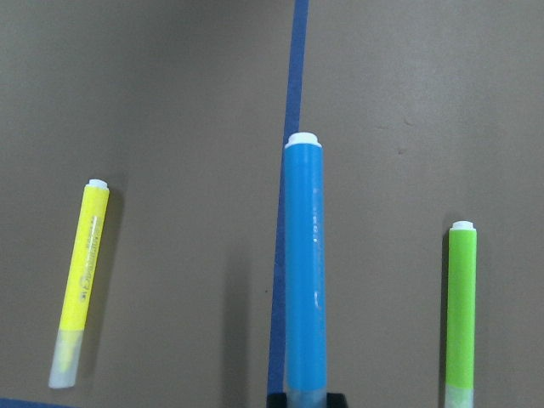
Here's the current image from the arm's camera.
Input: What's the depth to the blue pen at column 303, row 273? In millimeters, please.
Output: about 146 mm
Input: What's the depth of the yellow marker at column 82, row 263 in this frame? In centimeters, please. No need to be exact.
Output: about 26 cm
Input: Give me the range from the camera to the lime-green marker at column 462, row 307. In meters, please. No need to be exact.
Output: about 0.23 m
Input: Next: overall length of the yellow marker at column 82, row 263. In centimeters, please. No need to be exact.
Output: about 14 cm
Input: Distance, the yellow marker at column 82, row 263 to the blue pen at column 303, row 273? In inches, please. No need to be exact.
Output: about 7 in
